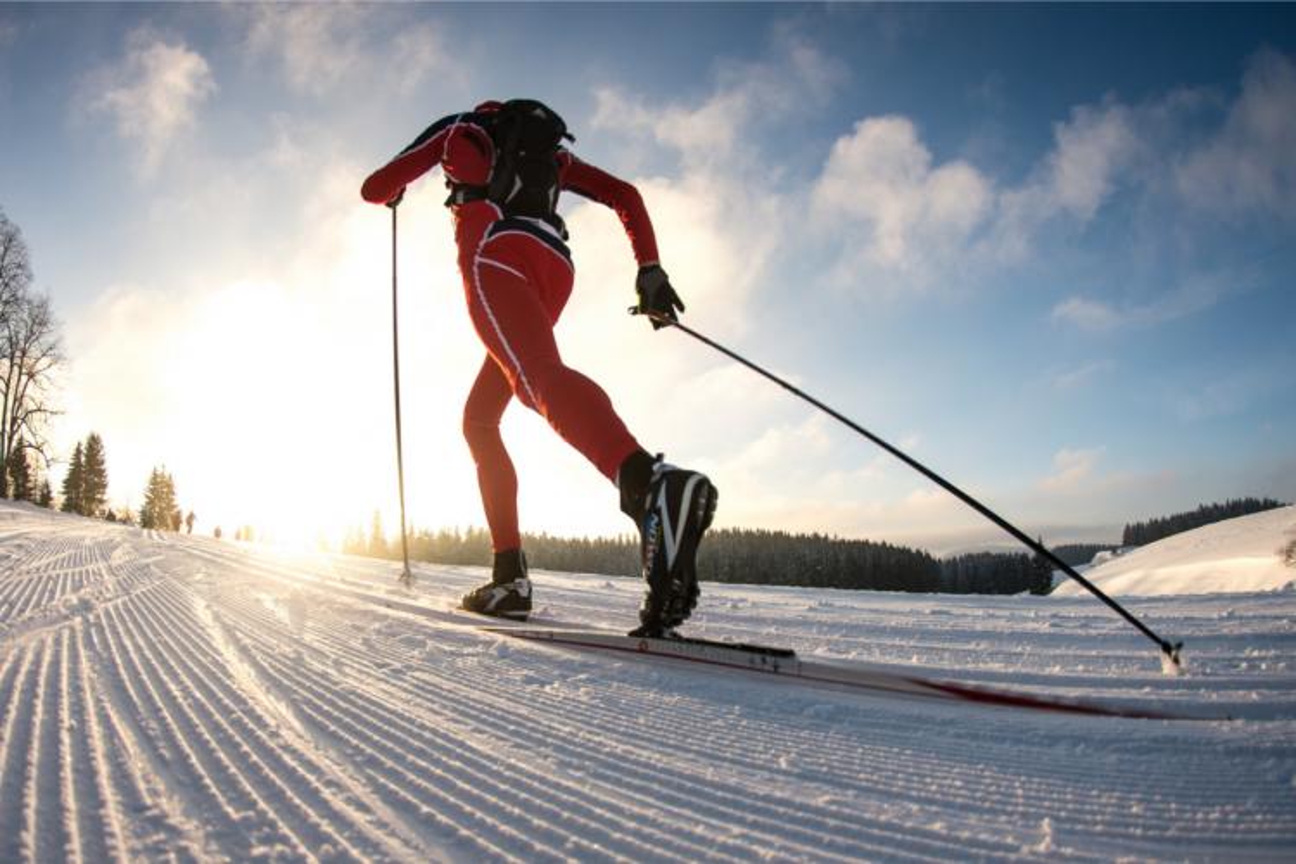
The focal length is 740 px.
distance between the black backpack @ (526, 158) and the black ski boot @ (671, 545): 122 centimeters
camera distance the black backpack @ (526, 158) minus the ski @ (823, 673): 77 centimeters
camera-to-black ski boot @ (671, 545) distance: 145 centimeters
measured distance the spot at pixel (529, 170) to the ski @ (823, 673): 152 centimeters
